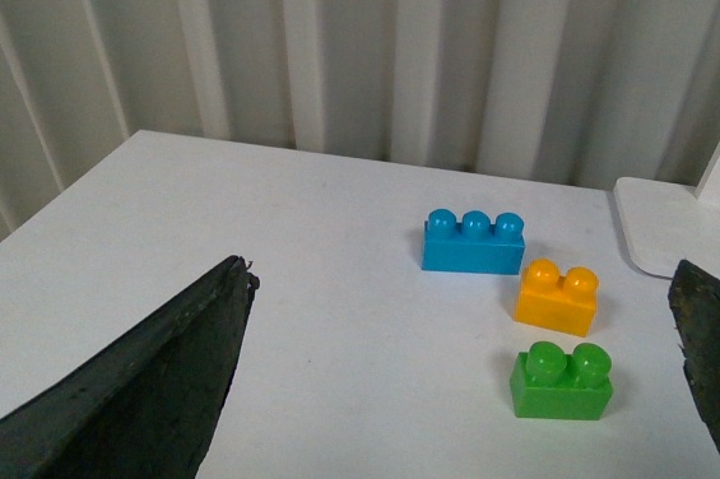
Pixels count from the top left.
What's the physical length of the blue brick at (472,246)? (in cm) 9.5
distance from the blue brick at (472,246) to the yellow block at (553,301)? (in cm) 9.3
